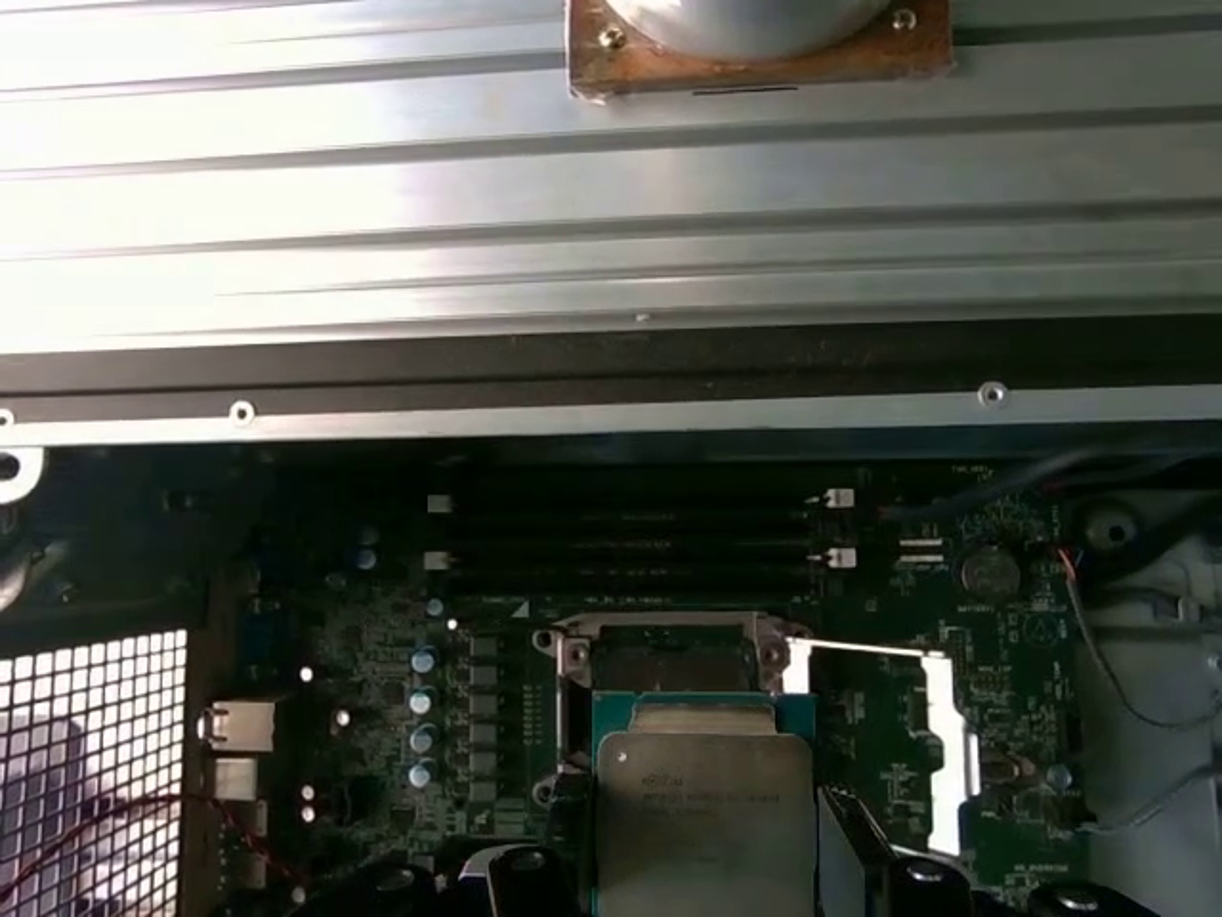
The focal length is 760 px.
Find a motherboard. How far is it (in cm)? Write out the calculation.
Location: (422, 602)
Opposite edges: (239, 664), (1072, 683)
Span in the image = √((1072 - 239)² + (683 - 664)²) = 833 px
Physical span ≈ 30.4 cm
Distance from the camera = focal length · physical span / span in the image = 760 · 30.4 / 833 = 27.7 cm
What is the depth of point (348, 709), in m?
0.281
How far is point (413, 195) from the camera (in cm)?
31.9
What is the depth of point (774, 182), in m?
0.312
